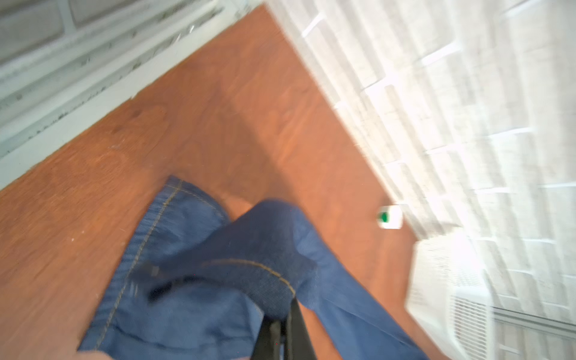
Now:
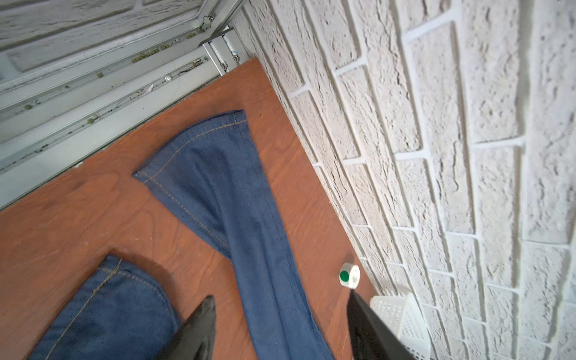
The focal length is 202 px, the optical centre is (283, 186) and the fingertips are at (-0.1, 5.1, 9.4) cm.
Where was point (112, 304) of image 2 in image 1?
[181, 217]
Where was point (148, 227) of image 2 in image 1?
[198, 155]
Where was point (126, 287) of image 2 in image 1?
[190, 203]
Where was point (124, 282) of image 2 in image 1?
[188, 198]
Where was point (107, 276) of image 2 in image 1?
[173, 192]
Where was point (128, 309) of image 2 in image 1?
[194, 225]
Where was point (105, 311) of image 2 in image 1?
[176, 222]
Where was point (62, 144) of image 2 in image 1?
[117, 84]
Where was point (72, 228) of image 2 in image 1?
[137, 151]
